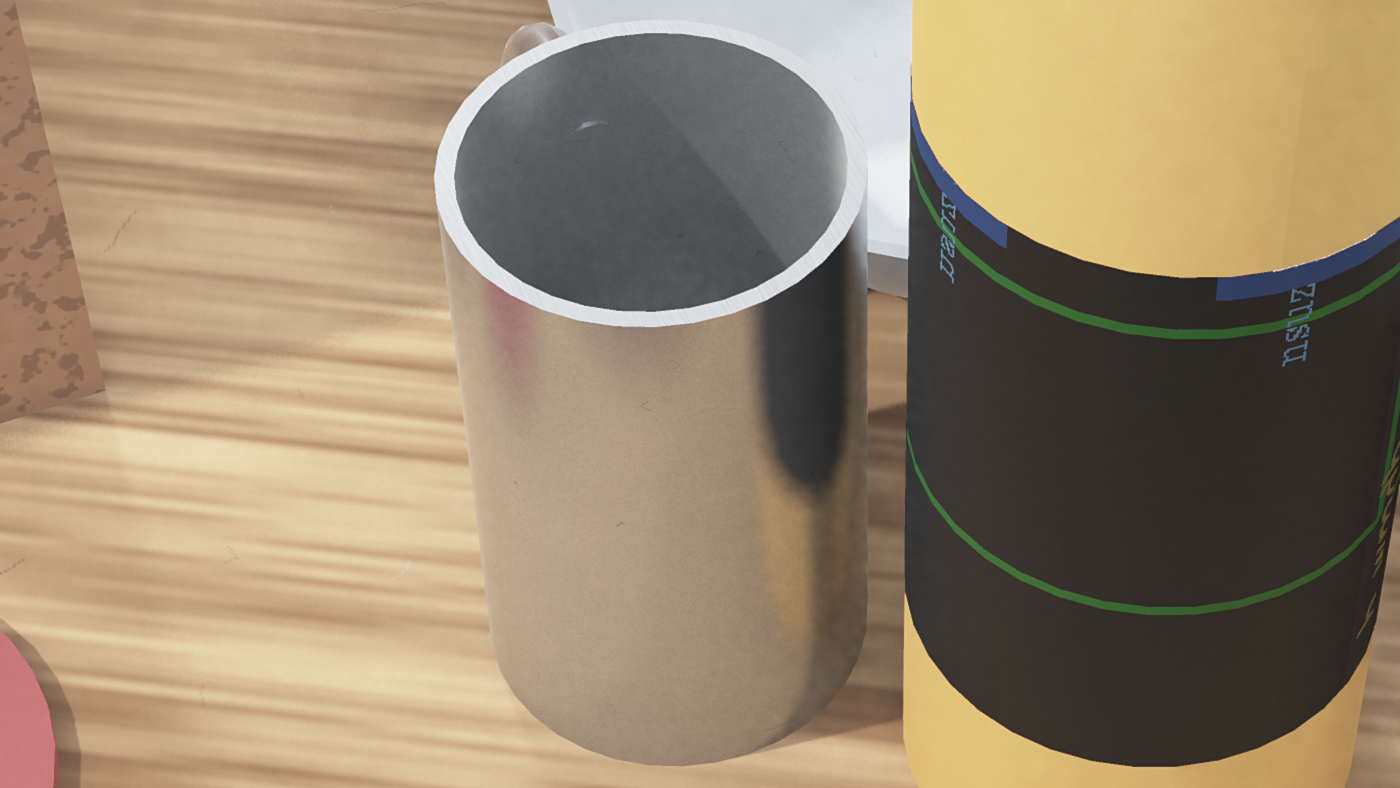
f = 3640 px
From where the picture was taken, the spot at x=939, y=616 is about 0.567 m away.
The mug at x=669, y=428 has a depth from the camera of 0.550 m.
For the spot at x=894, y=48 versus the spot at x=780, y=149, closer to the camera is the spot at x=780, y=149.
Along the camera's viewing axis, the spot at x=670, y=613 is 0.584 m out.
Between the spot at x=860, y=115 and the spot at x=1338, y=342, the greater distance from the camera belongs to the spot at x=860, y=115.
